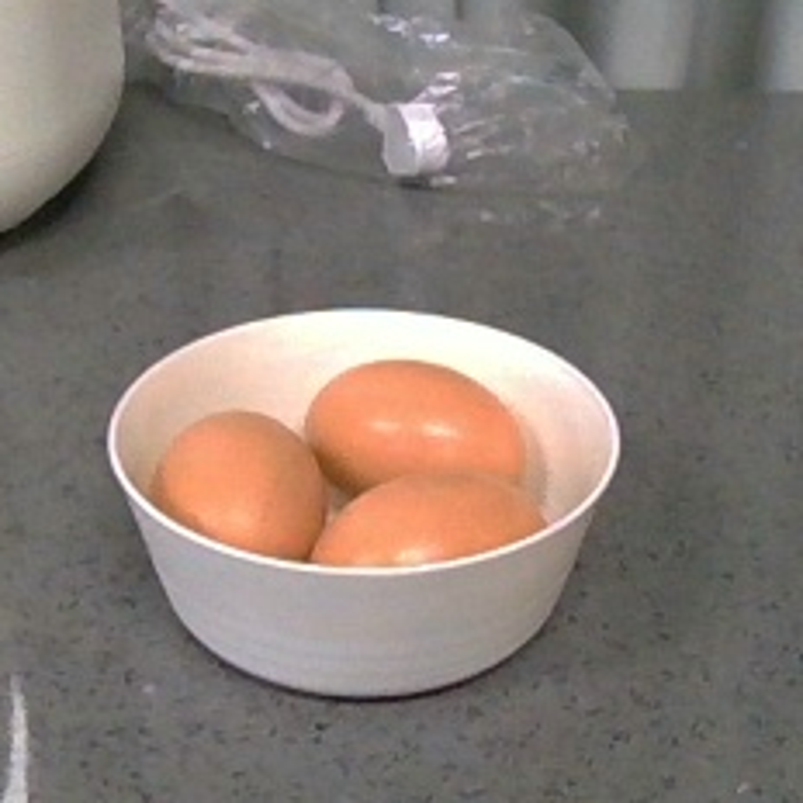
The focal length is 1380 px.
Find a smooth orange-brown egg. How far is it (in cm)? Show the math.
Position in the image: (389, 420)
Endpoints: (305, 432), (512, 415)
Apparent size = sqrt((512 - 305)^2 + (432 - 415)^2) = 208 px
Actual size ≈ 5.2 cm
Depth = focal length * actual size / apparent size = 1380 * 5.2 / 208 = 34.5 cm
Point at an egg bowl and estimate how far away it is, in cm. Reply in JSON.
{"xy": [358, 635], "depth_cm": 28.4}
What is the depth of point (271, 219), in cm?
55.3
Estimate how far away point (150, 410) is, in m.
0.331
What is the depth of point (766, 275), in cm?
50.8
